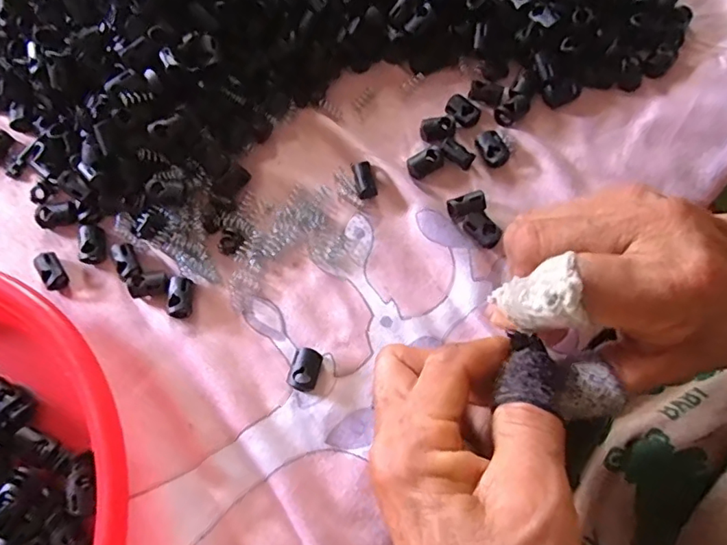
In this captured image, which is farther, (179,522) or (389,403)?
(179,522)

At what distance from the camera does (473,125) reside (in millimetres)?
315

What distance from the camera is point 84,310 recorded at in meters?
0.281

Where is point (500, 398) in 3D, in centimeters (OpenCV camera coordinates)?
(4.9, 4.5, 19.9)

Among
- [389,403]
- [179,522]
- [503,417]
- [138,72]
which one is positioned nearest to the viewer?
[503,417]

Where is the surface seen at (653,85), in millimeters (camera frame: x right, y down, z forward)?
(175, -113, 327)

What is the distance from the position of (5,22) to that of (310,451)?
311mm

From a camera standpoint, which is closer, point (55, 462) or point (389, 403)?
point (389, 403)

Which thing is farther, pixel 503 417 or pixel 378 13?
pixel 378 13

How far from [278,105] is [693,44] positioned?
0.262 metres

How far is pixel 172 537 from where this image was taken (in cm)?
24.3

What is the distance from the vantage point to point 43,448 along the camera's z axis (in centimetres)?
24.8

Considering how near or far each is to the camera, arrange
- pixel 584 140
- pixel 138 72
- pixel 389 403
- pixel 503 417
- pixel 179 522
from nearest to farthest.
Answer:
pixel 503 417 < pixel 389 403 < pixel 179 522 < pixel 138 72 < pixel 584 140

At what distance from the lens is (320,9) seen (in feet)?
1.047

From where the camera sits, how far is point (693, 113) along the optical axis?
1.036 feet

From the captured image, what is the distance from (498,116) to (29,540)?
314mm

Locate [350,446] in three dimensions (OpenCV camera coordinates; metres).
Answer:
(-0.007, 0.081, 0.256)

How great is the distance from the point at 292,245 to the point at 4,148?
0.634ft

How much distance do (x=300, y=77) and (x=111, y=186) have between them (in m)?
0.125

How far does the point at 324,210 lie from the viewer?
296mm

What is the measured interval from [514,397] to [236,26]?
249 mm

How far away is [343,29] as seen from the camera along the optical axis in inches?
12.48

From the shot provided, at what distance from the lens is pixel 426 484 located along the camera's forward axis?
178mm
